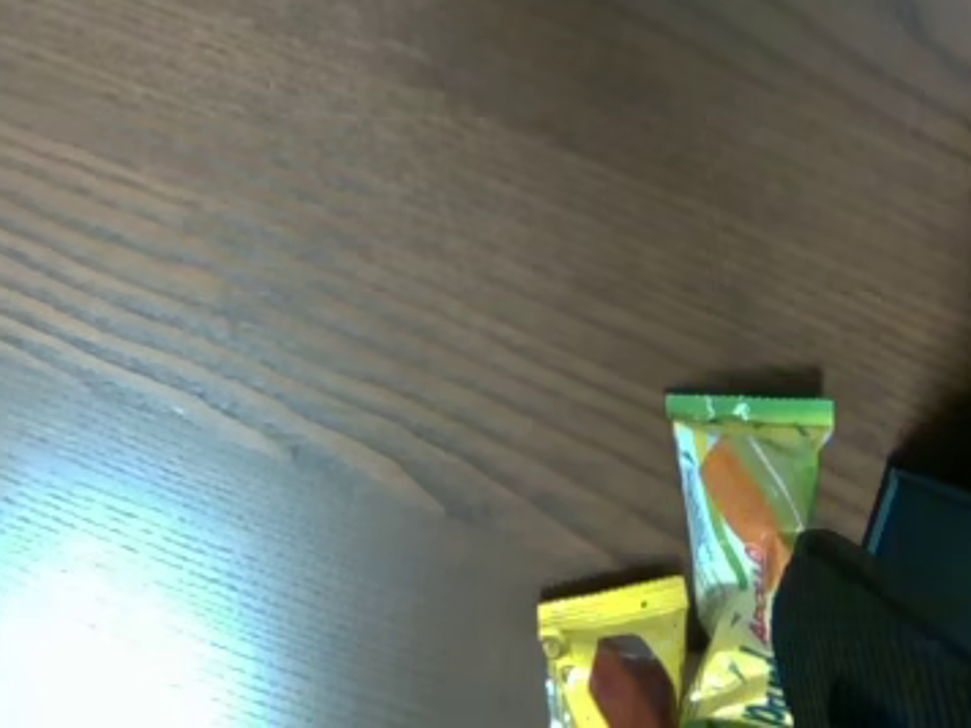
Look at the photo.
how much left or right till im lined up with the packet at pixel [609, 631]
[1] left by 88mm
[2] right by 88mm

[2] right by 88mm

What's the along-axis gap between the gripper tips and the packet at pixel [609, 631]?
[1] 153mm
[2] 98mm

[1] 153mm

